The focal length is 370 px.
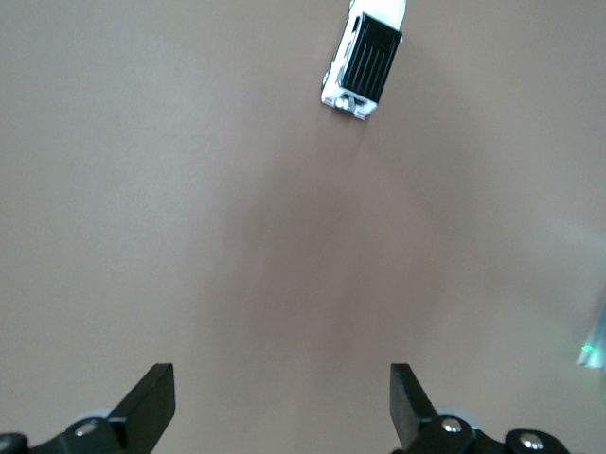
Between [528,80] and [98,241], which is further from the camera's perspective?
[528,80]

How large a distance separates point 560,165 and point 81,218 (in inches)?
21.20

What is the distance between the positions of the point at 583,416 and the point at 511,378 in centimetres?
14.2

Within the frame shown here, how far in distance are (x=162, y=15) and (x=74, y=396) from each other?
0.375 metres

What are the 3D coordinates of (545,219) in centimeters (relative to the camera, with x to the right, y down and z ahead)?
(29.9, -1.4, 45.4)

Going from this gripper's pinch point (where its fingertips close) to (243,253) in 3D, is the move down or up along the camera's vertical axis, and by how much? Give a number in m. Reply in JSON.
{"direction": "up", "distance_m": 0.040}

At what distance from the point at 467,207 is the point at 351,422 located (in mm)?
286

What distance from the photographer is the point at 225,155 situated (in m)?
0.361

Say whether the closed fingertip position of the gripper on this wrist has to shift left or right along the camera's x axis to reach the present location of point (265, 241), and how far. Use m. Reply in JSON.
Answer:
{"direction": "left", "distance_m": 0.031}

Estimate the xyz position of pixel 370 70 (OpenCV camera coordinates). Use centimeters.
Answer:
(6.0, -15.0, 34.0)

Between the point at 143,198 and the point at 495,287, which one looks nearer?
the point at 143,198

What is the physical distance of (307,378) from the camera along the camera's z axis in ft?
1.343

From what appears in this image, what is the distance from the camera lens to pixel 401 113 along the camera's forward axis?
0.395m

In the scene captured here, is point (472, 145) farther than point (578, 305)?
No

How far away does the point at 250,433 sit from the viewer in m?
0.403

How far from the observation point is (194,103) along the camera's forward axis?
0.349m

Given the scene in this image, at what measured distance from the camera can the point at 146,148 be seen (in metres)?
0.345

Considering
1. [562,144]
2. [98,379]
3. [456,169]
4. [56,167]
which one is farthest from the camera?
[562,144]

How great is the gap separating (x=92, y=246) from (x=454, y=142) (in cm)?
39.4

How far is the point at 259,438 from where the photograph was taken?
40.6 cm

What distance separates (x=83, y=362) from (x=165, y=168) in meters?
0.206

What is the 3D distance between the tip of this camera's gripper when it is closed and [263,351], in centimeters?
24.2

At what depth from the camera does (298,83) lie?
1.208 feet

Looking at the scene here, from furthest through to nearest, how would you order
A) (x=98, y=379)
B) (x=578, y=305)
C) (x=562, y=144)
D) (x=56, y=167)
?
(x=578, y=305)
(x=562, y=144)
(x=98, y=379)
(x=56, y=167)

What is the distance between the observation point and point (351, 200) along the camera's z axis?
1.296 ft

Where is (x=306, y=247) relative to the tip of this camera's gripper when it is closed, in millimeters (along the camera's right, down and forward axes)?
(11, -45, 226)

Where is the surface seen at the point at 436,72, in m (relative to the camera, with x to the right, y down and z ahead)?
(0.143, -0.174, 0.399)
